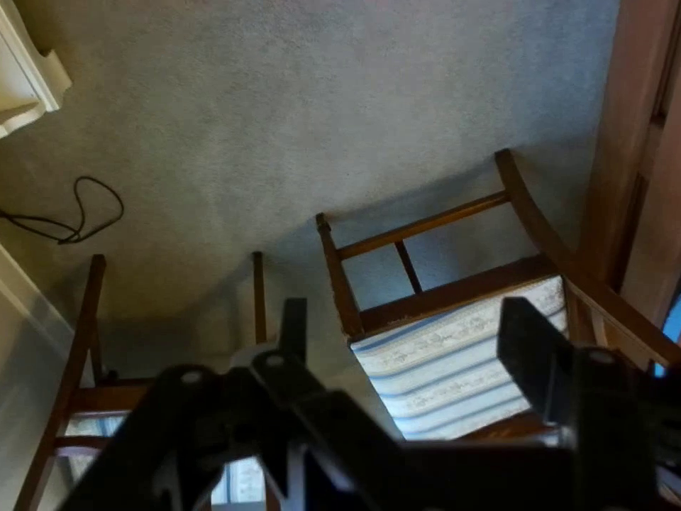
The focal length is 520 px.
[INFO] closer: pixel [314, 209] or pixel [369, 50]: pixel [369, 50]
[INFO] pixel [15, 390] camera depth: 1.17 m
[INFO] pixel [580, 116] z distance from camera: 1.25 m
[INFO] pixel [643, 188] distance from lens: 1.26 m
